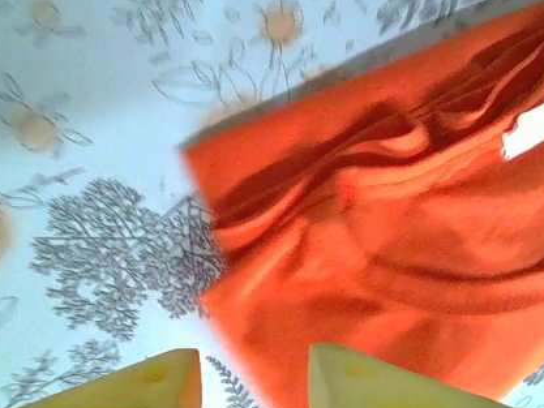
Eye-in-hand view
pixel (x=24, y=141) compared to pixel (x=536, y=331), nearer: pixel (x=24, y=141)
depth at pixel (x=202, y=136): 196 millimeters
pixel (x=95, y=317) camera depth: 186 millimeters
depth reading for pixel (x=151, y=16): 187 millimeters
